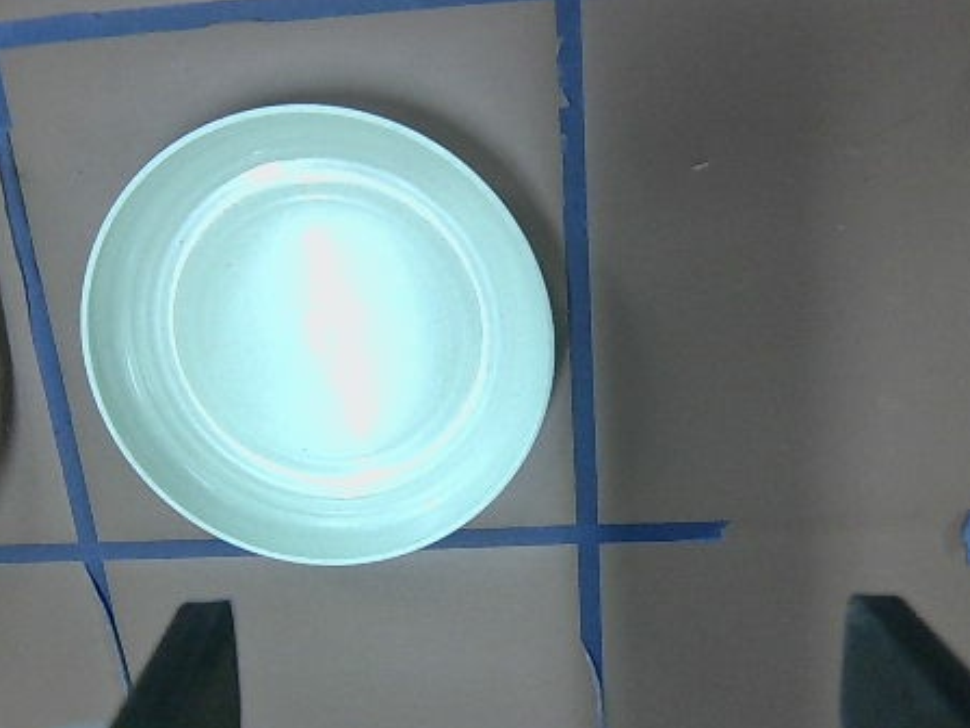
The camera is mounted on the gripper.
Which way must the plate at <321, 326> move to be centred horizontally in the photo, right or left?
Right.
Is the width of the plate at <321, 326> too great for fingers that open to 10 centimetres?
Yes.
